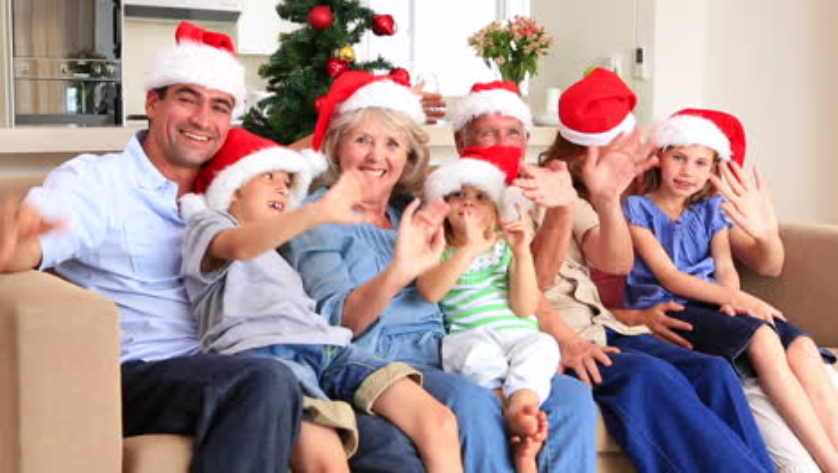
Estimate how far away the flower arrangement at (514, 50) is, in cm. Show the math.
Edges: (484, 26), (536, 73)
True size ≈ 27.6 cm
Apparent size = √((536 - 484)² + (73 - 26)²) = 70 px
Focal length ≈ 1090 px
Distance = focal length · true size / apparent size = 1090 · 27.6 / 70 = 429.8 cm
